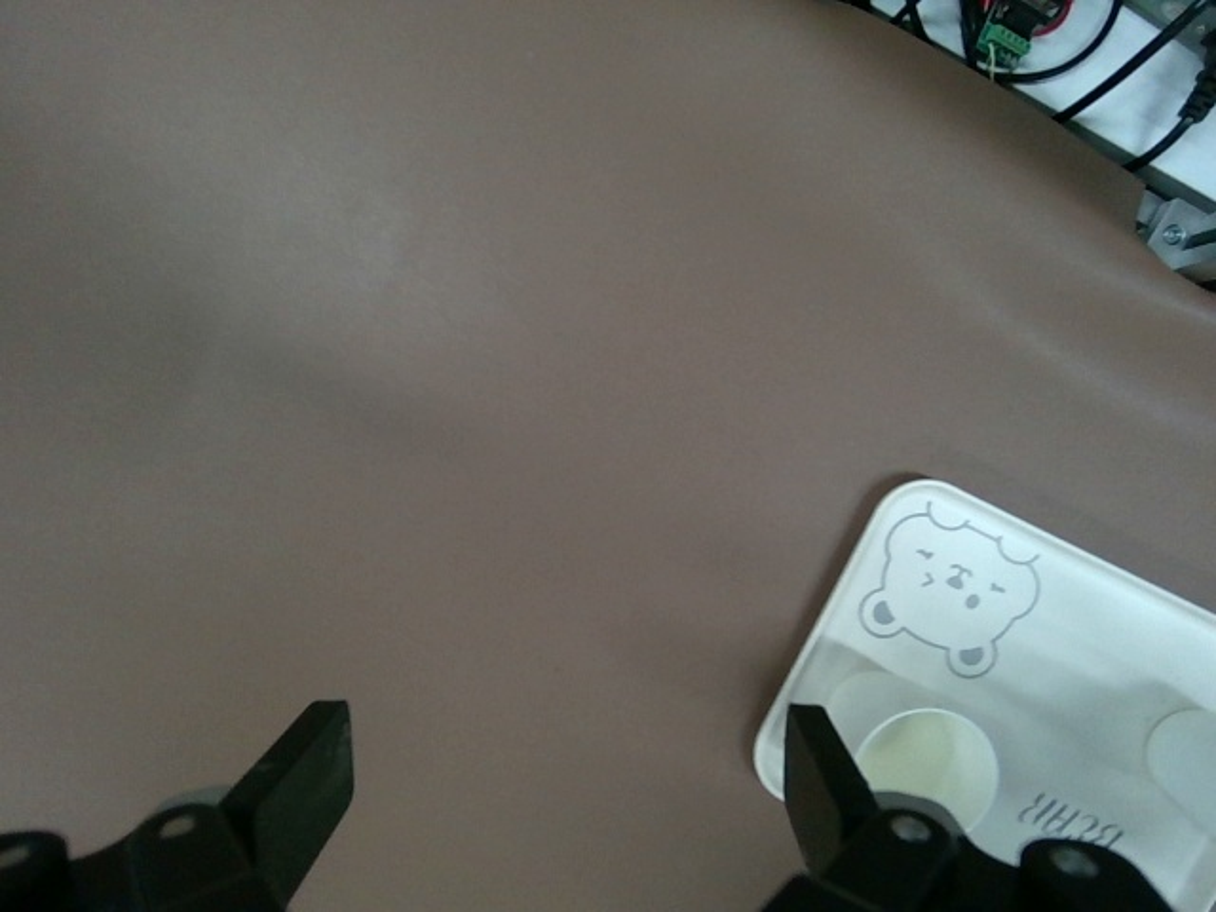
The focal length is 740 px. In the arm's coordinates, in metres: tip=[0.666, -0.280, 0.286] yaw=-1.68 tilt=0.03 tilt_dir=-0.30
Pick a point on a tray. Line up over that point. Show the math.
Tray: at (1083, 626)
Going straight down, the gripper lands at: (595, 539)
Error right in the picture ≈ 0.301 m
Error up in the picture ≈ -0.062 m
Picture right, in the arm's axes = (cos(yaw), sin(yaw)) = (cos(-1.68), sin(-1.68)) = (-0.109, -0.994)
Picture up, in the arm's axes = (-sin(yaw), cos(yaw)) = (0.994, -0.109)
Move = error right * picture right + error up * picture up = 0.301 * (-0.109, -0.994) + (-0.062) * (0.994, -0.109) = (-0.094, -0.292) m
Target = tip + move = (0.666, -0.280) + (-0.094, -0.292) = (0.572, -0.572) m
Length of the move = sqrt((-0.094)^2 + (-0.292)^2) = 0.307 m
Lined up already (within 0.02 m)? 0.307 >= 0.02, so no
